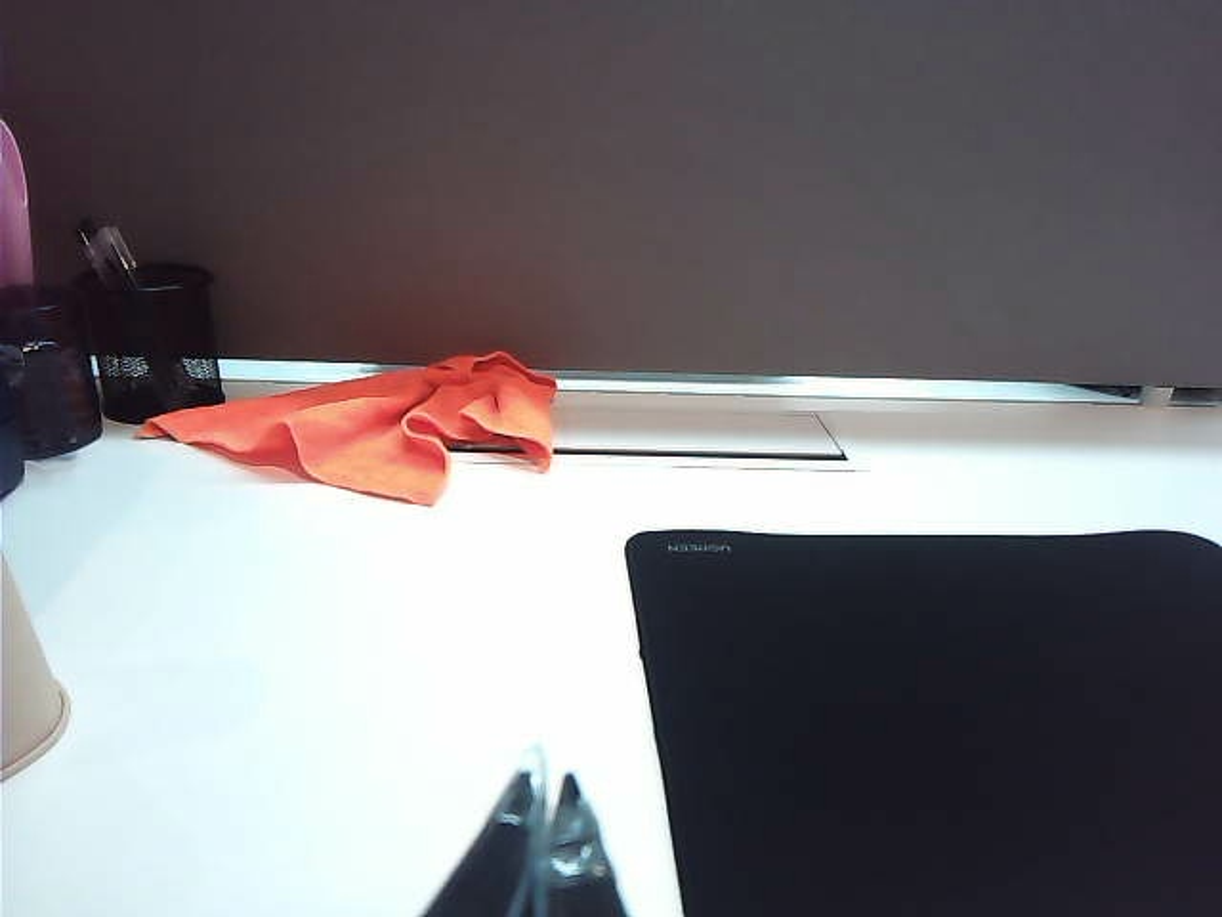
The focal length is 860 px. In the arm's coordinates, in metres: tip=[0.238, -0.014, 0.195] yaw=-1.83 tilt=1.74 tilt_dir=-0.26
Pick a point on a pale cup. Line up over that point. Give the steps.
Pale cup: at (23, 677)
Going straight down, the gripper lands: below the picture
Error right in the picture ≈ -0.219 m
Error up in the picture ≈ 0.203 m
Picture right, in the arm's axes = (cos(yaw), sin(yaw)) = (cos(-1.83), sin(-1.83)) = (-0.256, -0.967)
Picture up, in the arm's axes = (-sin(yaw), cos(yaw)) = (0.967, -0.256)
Move = error right * picture right + error up * picture up = -0.219 * (-0.256, -0.967) + 0.203 * (0.967, -0.256) = (0.252, 0.160) m
Target = tip + move = (0.238, -0.014) + (0.252, 0.160) = (0.490, 0.146) m
Length of the move = sqrt(0.252^2 + 0.160^2) = 0.299 m
Lined up already (within 0.02 m)? 0.299 >= 0.02, so no
